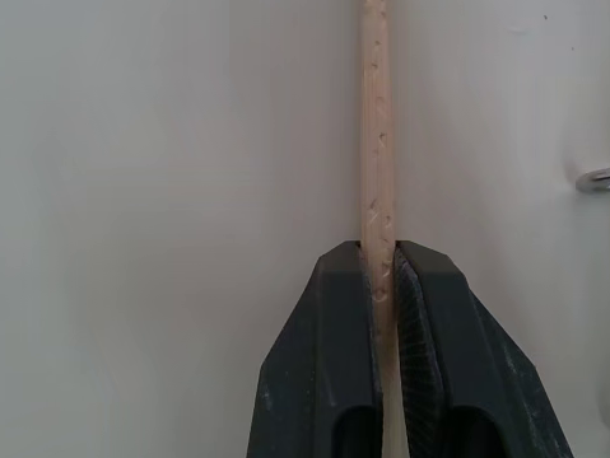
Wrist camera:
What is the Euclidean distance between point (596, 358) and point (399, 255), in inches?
2.0in

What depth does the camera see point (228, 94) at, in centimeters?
10.7cm

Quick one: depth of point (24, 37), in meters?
0.107m

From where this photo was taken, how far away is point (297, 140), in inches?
4.1in

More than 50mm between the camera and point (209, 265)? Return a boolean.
true

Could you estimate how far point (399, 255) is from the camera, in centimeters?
9.4cm

